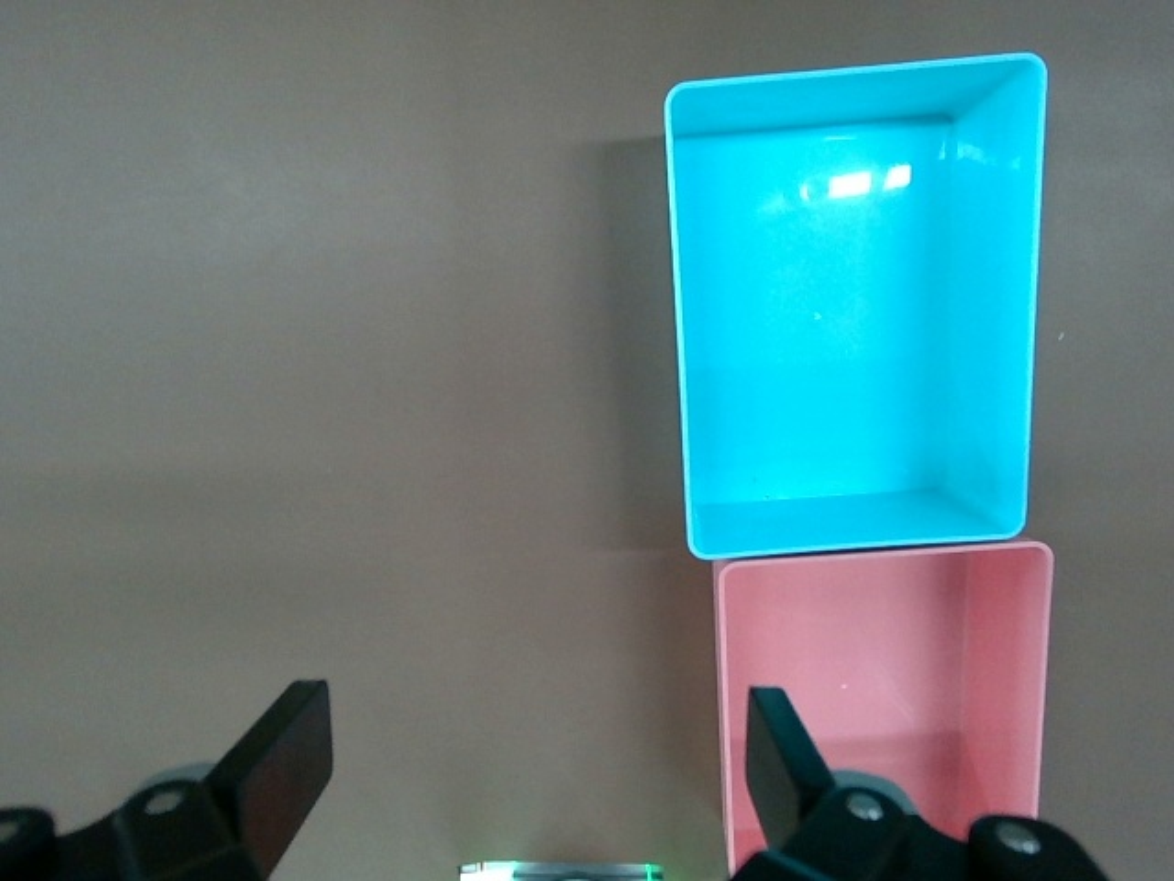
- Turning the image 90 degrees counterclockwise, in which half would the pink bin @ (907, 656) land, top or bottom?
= top
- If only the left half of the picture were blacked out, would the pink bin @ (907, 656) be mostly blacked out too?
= no
